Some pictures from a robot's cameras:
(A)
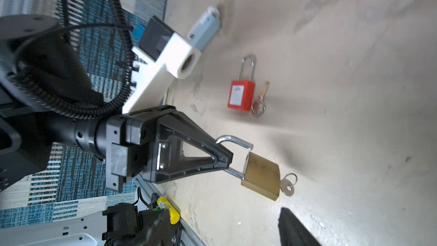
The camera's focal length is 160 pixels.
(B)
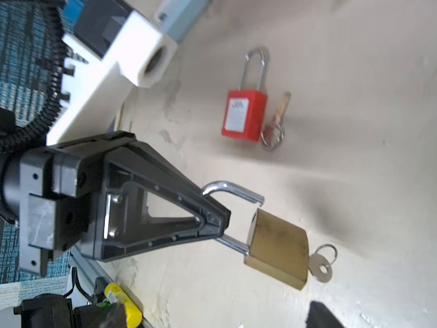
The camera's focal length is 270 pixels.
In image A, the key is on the right.
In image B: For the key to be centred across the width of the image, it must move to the left.
